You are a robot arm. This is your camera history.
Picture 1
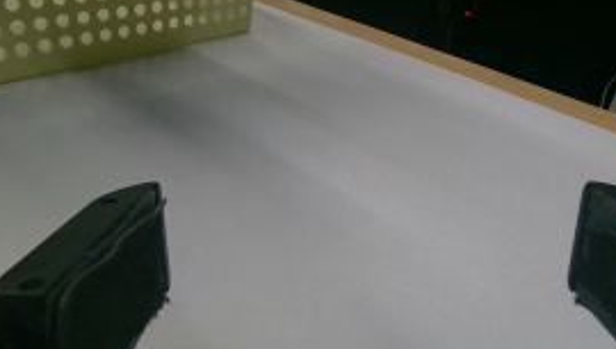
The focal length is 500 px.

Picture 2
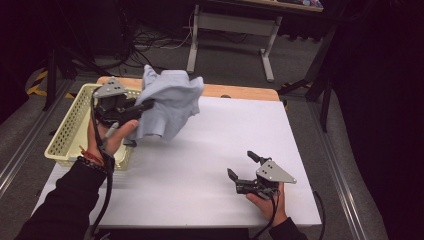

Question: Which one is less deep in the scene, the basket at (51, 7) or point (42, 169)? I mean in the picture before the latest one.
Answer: Point (42, 169).

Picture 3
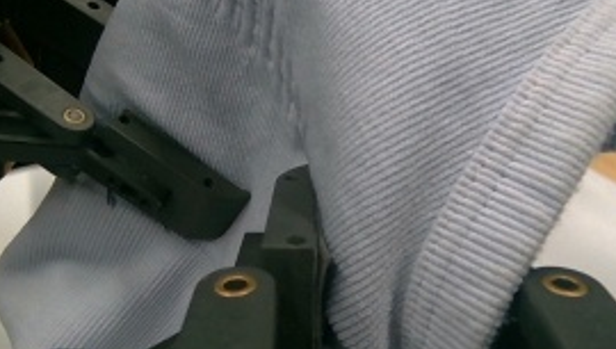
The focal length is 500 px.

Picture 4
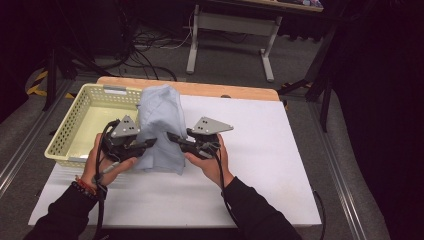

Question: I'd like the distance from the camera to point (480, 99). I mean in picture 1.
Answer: 40.6 centimetres.

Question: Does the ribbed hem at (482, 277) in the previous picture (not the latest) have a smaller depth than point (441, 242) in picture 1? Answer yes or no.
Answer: Yes.

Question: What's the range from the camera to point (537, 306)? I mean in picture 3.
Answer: 6.5 centimetres.

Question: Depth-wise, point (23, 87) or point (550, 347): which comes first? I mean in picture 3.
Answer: Point (550, 347).

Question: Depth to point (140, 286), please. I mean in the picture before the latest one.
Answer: 13.7 centimetres.

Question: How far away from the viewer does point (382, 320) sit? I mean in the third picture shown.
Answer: 7.7 centimetres.

